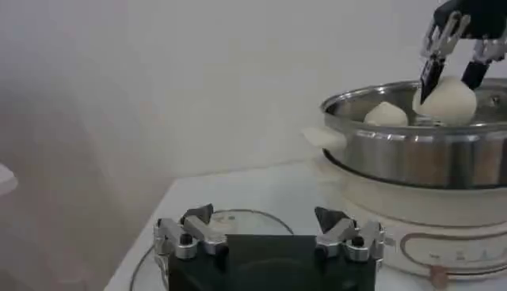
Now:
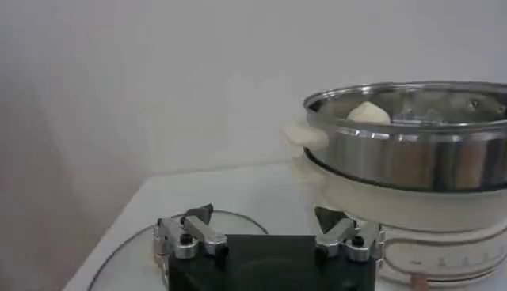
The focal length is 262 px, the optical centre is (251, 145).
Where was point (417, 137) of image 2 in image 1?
[432, 137]
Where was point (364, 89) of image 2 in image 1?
[381, 89]
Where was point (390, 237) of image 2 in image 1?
[408, 232]
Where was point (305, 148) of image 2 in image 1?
[324, 149]
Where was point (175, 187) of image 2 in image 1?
[200, 187]
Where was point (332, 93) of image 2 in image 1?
[349, 95]
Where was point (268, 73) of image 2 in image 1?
[287, 76]
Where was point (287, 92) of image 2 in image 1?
[306, 93]
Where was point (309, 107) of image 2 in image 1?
[326, 109]
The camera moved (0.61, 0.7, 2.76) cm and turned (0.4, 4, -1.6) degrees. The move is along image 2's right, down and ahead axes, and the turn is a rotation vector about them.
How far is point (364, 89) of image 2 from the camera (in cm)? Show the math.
Match in image 1: (381, 89)
Lens distortion: small
With the camera's turn undone = (381, 89) rotated by (-0.4, -4, 1.6) degrees = (360, 96)
Disparity in y = 96 − 89 = 7 px, too small to triangulate
Estimated depth ≈ 48.6 cm
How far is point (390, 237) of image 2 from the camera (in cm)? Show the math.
Match in image 1: (408, 232)
Lens distortion: small
With the camera's turn undone = (408, 232) rotated by (-0.4, -4, 1.6) degrees = (382, 235)
Disparity in x = 382 − 390 = -8 px, too small to triangulate
Estimated depth ≈ 31.5 cm
